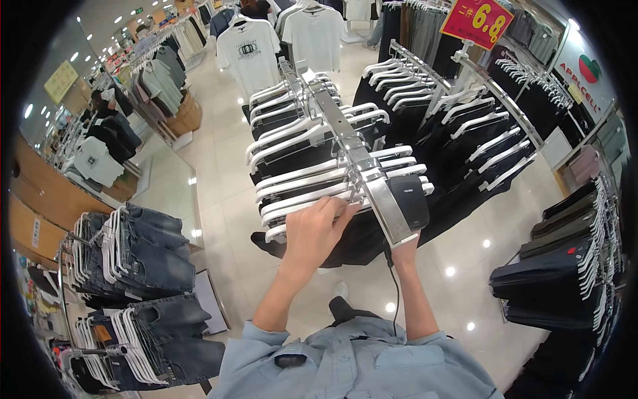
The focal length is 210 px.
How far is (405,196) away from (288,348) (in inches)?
13.50

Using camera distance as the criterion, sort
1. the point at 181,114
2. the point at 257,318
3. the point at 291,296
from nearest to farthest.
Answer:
the point at 291,296 → the point at 257,318 → the point at 181,114

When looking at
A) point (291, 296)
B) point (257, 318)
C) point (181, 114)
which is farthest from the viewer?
point (181, 114)

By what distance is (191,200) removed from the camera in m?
1.798

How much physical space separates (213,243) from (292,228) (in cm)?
185.8

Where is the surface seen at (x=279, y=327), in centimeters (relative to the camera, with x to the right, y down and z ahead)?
(-9.1, 24.4, 36.2)

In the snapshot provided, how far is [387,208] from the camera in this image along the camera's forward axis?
23.6 cm

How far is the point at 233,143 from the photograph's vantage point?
2.146 meters

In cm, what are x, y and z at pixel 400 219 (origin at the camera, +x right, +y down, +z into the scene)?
(9.0, 1.4, 23.1)

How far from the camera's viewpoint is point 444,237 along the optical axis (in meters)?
1.503

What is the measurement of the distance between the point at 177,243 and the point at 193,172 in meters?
1.119

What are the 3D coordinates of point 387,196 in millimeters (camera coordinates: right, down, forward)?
(77, -13, 241)

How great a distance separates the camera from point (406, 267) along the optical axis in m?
0.351

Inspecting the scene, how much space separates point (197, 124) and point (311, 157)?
2.518 m

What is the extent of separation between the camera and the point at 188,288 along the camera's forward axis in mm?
1018

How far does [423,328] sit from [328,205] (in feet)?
1.106

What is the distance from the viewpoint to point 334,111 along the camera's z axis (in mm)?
300

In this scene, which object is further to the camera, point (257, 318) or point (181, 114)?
point (181, 114)

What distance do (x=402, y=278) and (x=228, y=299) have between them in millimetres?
1759

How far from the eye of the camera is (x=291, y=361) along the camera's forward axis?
28.5cm

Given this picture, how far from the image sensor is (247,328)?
350mm
